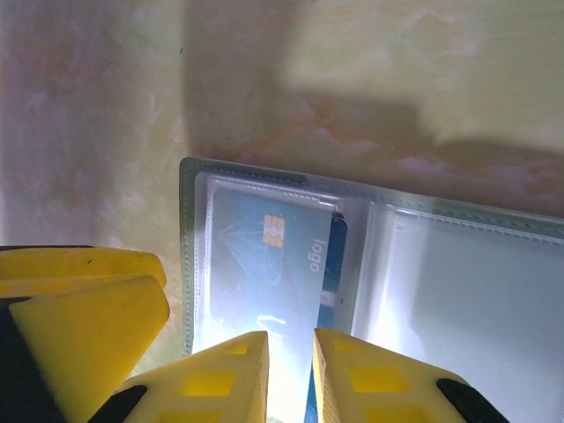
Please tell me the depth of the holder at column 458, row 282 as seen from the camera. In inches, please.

3.9 in.

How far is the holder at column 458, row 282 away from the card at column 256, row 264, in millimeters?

68 mm.

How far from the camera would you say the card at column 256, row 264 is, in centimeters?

12.8 cm.

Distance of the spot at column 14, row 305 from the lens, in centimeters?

7.3 cm.

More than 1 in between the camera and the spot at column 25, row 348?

Yes.

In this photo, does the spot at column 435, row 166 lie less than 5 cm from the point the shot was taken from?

No.

